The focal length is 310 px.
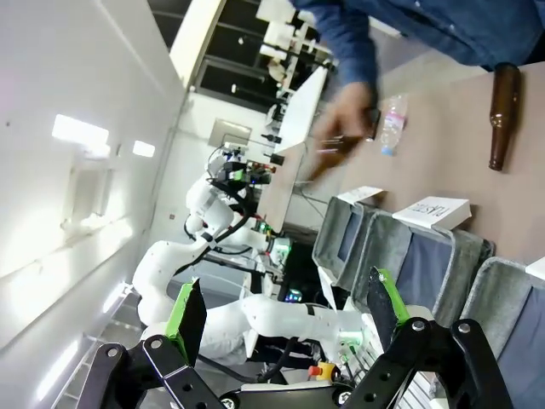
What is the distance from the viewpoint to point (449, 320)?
1.218ft

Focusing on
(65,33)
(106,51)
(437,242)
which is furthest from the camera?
(106,51)

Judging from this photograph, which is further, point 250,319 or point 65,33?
point 65,33

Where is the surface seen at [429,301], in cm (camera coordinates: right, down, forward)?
(28.0, 15.0, 47.0)

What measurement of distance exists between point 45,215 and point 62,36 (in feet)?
4.964

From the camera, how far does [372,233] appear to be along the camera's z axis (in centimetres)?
59.4

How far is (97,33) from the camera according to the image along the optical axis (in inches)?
90.48

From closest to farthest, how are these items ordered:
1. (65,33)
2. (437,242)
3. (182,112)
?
1. (437,242)
2. (65,33)
3. (182,112)

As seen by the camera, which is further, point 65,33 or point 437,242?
point 65,33

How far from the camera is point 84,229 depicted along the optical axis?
118.00 inches

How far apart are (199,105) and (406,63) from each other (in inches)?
153.40

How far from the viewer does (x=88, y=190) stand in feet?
9.575

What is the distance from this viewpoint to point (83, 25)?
2022 mm

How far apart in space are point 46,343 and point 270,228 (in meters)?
2.512

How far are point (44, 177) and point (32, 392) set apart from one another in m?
2.026

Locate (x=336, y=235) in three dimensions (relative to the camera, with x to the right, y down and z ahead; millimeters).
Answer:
(194, 61, 845)

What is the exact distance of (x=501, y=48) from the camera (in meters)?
0.319

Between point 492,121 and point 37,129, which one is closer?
point 492,121

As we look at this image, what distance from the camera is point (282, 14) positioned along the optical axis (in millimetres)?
3608

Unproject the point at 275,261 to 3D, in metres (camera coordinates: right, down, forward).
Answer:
(0.054, 0.294, 1.908)

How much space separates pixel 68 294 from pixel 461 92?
356.9cm

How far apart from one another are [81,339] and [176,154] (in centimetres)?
342.8

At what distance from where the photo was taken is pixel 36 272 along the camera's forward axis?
2075 millimetres
